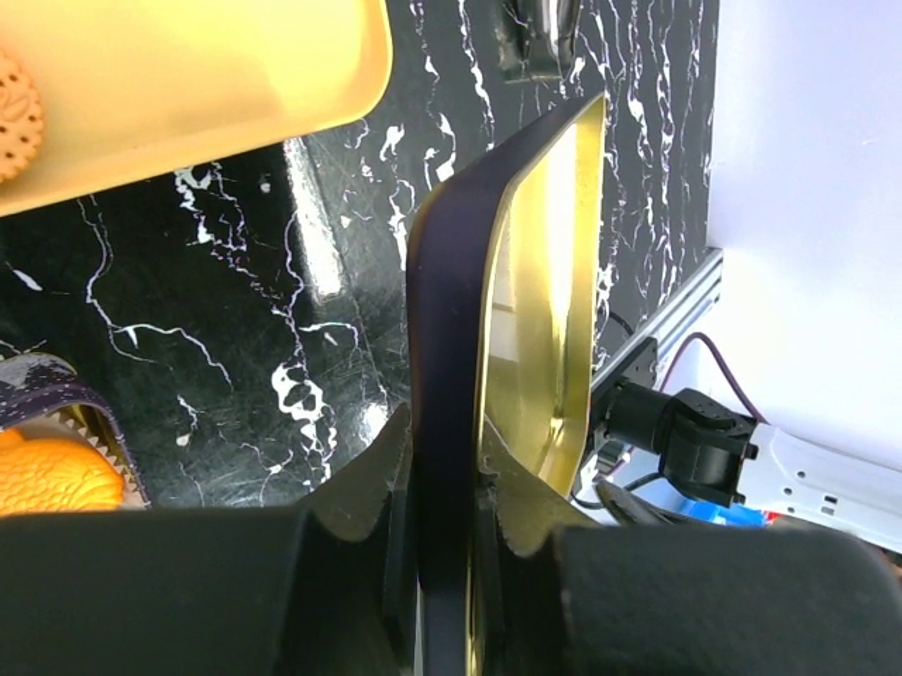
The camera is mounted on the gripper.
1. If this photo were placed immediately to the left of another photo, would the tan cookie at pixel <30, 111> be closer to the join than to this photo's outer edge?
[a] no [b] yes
[a]
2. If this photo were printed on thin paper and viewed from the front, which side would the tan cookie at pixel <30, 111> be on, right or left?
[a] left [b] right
[a]
